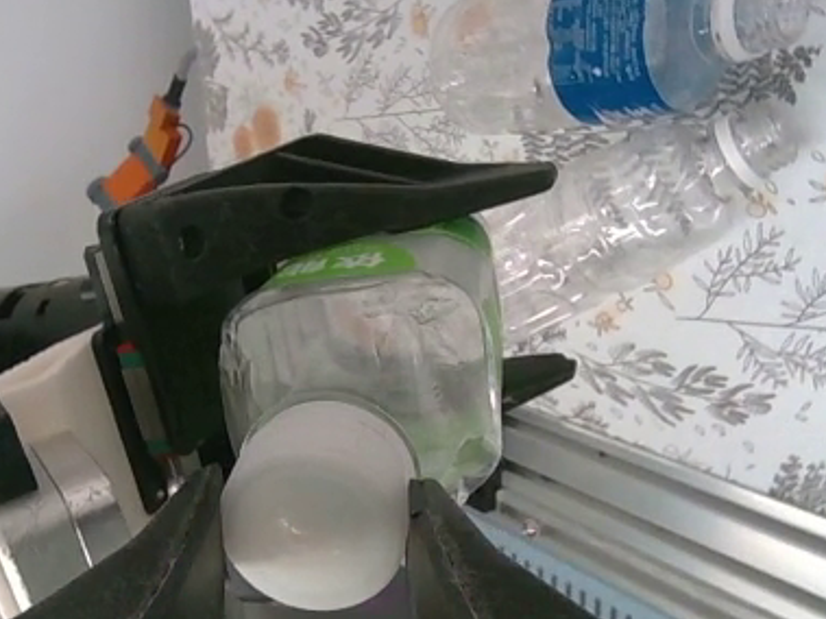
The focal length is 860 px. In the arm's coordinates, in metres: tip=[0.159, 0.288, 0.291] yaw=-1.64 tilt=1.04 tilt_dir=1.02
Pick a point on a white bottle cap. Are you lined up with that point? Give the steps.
White bottle cap: at (310, 508)
Spot straight below the gripper: (321, 494)
Offset right in the picture ≈ 0.008 m
Offset up in the picture ≈ 0.004 m
Picture right, in the arm's axes = (cos(yaw), sin(yaw)) = (cos(-1.64), sin(-1.64)) = (-0.069, -0.998)
Picture up, in the arm's axes = (-sin(yaw), cos(yaw)) = (0.998, -0.069)
Move = offset right · picture right + offset up · picture up = 0.008 · (-0.069, -0.998) + 0.004 · (0.998, -0.069) = (0.003, -0.008) m
Goal = tip + move = (0.159, 0.288) + (0.003, -0.008) = (0.162, 0.280) m
Distance to move = √(0.003² + (-0.008)²) = 0.009 m
Lined up (within 0.02 m)? 0.009 < 0.02, so yes
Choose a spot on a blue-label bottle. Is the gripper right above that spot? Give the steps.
Blue-label bottle: at (644, 29)
Spot straight below the gripper: (321, 494)
Offset right in the picture ≈ -0.114 m, ignoring height (the point only appears right of the landing spot because of the viewpoint)
Offset up in the picture ≈ 0.062 m
Picture right, in the arm's axes = (cos(yaw), sin(yaw)) = (cos(-1.64), sin(-1.64)) = (-0.069, -0.998)
Picture up, in the arm's axes = (-sin(yaw), cos(yaw)) = (0.998, -0.069)
Move = offset right · picture right + offset up · picture up = -0.114 · (-0.069, -0.998) + 0.062 · (0.998, -0.069) = (0.070, 0.109) m
Goal = tip + move = (0.159, 0.288) + (0.070, 0.109) = (0.229, 0.397) m
Distance to move = √(0.070² + 0.109²) = 0.130 m
Lined up (within 0.02 m)? 0.130 ≥ 0.02, so no
